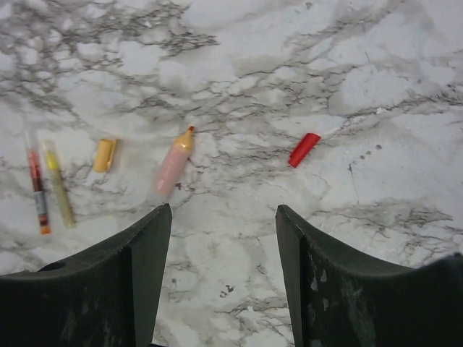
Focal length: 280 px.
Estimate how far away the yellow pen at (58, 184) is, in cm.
37.3
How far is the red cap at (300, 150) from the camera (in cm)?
28.7
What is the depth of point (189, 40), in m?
0.327
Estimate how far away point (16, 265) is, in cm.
40.1
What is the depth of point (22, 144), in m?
0.384
